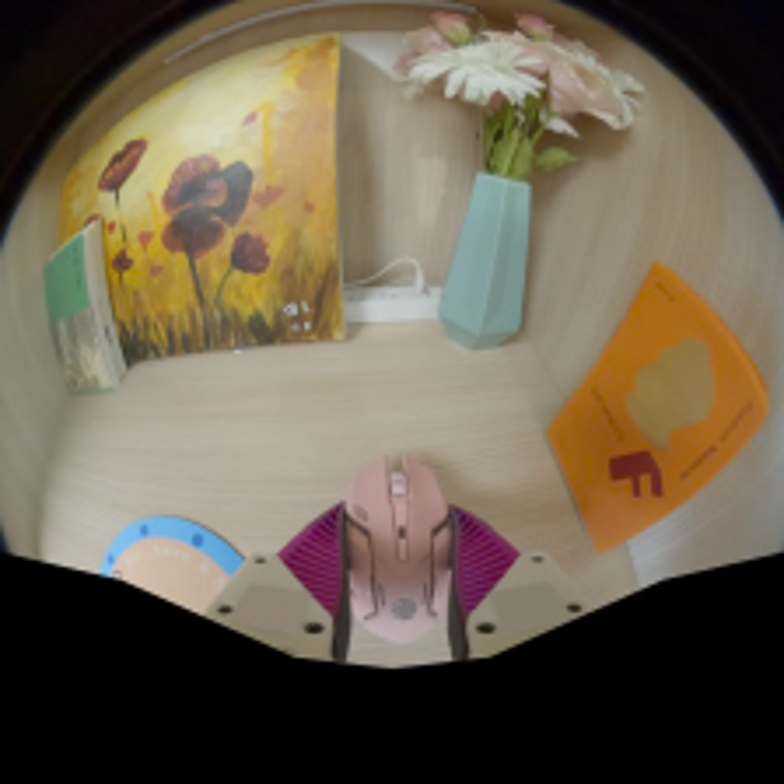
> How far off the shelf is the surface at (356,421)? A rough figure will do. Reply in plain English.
Relative to the shelf, the height of the surface at (356,421) is 0mm.
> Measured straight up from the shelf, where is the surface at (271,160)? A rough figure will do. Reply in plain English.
Relative to the shelf, the height of the surface at (271,160) is 212mm.
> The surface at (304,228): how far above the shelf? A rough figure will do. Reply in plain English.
Relative to the shelf, the height of the surface at (304,228) is 135mm.
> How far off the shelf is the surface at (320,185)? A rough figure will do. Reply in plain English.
Relative to the shelf, the height of the surface at (320,185) is 178mm.
